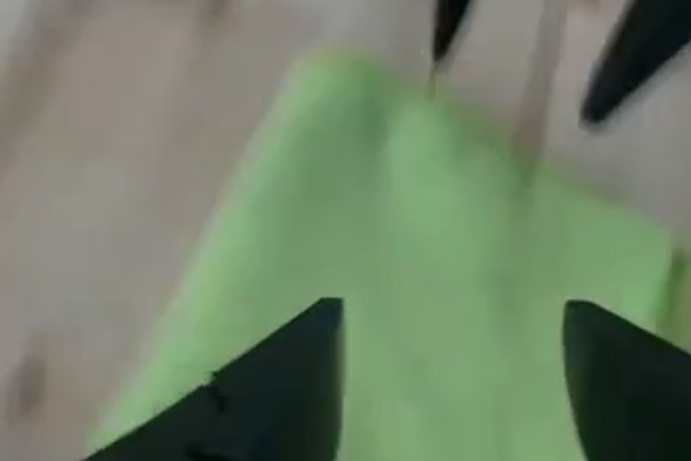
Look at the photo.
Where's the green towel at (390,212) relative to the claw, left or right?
Left.
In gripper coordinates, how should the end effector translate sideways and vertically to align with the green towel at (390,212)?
11 mm left, 21 mm down.
